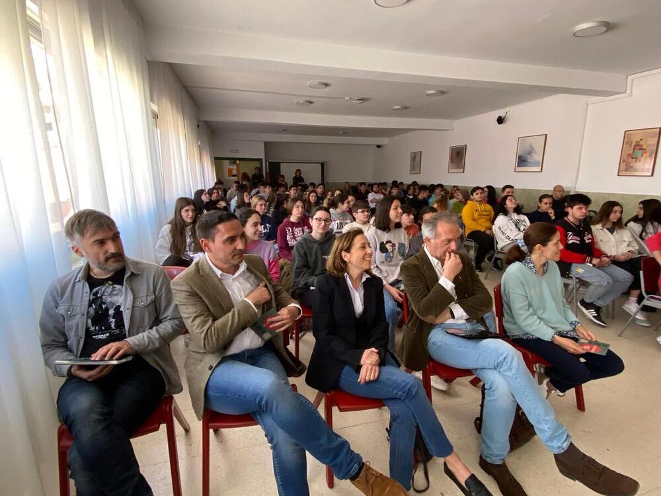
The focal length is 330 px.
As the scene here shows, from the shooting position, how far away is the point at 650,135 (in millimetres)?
4809

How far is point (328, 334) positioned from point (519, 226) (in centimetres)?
402

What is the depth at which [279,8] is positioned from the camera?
3.01 meters

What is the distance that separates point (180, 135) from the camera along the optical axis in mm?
5051

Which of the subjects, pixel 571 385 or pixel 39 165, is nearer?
pixel 39 165

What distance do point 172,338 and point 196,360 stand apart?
0.17m

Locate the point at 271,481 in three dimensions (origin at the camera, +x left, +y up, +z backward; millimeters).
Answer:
(298, -1176, -1665)

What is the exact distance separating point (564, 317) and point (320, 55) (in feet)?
11.6

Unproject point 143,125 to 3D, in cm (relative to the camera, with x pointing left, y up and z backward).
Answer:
(168, 110, -296)

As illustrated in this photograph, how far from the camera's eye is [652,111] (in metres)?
4.79

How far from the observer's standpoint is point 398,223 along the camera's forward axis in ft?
10.3

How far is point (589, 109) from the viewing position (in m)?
5.67

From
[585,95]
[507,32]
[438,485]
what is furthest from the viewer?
[585,95]

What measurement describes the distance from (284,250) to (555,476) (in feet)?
8.83

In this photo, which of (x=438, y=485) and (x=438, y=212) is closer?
(x=438, y=485)

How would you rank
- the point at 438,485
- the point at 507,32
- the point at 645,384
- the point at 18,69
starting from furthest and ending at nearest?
the point at 507,32, the point at 645,384, the point at 438,485, the point at 18,69

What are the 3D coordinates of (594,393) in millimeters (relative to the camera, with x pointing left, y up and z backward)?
(-1869, -1031, -2342)

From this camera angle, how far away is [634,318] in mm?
3529

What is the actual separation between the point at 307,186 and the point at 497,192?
519 centimetres

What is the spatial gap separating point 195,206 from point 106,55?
1409 millimetres

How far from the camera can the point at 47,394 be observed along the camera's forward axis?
4.97 ft

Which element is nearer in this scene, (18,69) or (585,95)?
(18,69)

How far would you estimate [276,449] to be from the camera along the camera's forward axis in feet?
4.55
